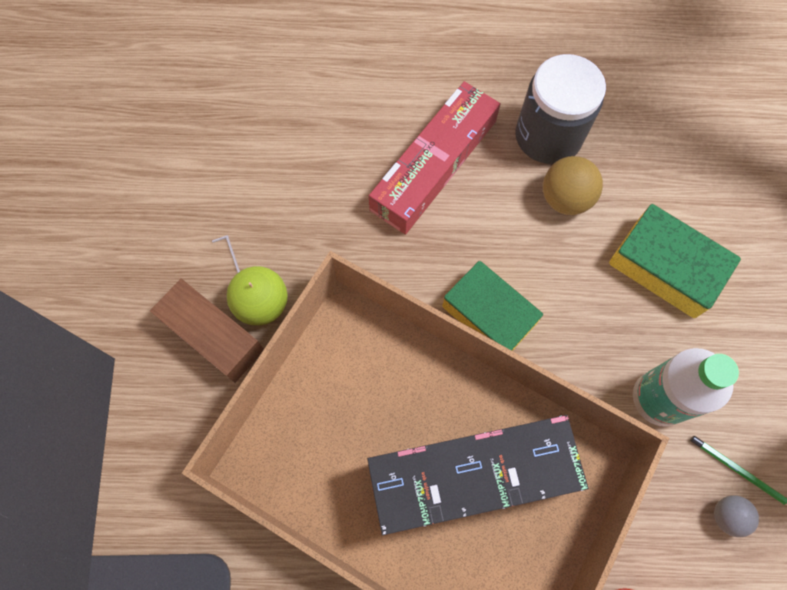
The box seen at (433, 157) closer than the bottle seen at (685, 387)? Answer yes or no. No.
How far into the scene is the spot at (301, 236), counting from the camera (cm)? A rough figure will do. 78 cm.
Is the camera closer to the ball seen at (736, 516) than to the spot at (447, 8)? Answer yes or no. Yes.
